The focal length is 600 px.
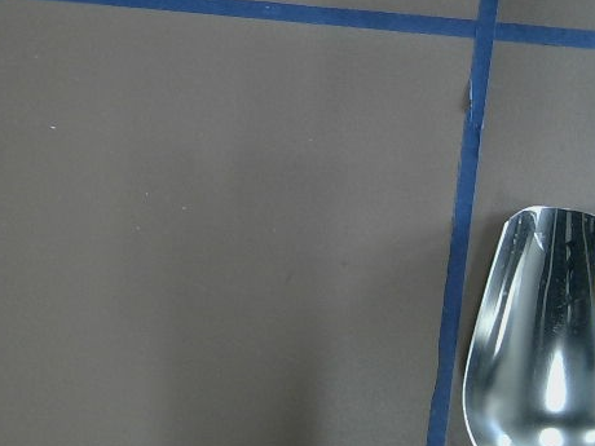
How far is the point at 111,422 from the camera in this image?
35.2 cm

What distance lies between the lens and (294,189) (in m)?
0.339

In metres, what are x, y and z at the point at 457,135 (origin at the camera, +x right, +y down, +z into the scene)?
(0.088, -0.049, 0.328)

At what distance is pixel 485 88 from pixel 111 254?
0.760 ft

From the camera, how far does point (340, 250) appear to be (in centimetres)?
33.6

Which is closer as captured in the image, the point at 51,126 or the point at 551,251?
the point at 551,251

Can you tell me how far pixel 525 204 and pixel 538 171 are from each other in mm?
20

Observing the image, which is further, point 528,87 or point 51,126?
point 51,126

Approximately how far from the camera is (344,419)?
0.337 metres

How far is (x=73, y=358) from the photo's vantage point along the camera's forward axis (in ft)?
1.161

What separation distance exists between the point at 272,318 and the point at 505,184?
5.90 inches

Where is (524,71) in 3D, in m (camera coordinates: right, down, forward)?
(0.124, -0.083, 0.323)

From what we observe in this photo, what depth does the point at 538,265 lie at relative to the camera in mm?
314

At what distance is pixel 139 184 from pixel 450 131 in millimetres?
180

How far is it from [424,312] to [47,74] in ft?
0.845

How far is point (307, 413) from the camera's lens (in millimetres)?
339

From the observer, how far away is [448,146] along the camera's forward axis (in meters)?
0.328

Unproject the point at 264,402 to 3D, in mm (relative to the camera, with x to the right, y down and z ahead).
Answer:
(-19, 102, 342)

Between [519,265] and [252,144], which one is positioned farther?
[252,144]

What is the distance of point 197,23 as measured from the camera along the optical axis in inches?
13.54

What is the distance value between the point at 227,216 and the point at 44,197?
4.28 inches
